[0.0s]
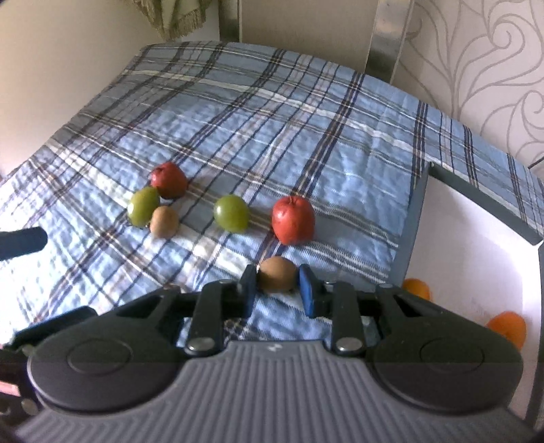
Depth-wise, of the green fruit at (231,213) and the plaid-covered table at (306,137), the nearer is the green fruit.
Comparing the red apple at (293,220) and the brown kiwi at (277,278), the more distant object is the red apple.
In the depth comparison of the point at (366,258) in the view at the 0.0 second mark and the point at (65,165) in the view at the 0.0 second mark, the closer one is the point at (366,258) in the view at the 0.0 second mark.
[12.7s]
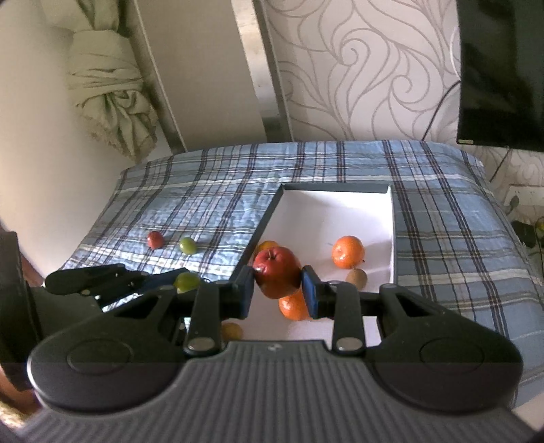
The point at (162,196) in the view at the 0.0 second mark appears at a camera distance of 195 mm.
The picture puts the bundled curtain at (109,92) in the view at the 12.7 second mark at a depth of 547 mm.
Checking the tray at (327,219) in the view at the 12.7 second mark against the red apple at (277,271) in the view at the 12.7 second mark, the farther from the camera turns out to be the tray.
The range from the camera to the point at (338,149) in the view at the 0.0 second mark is 254 mm.
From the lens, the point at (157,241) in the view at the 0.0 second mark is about 181 mm away.
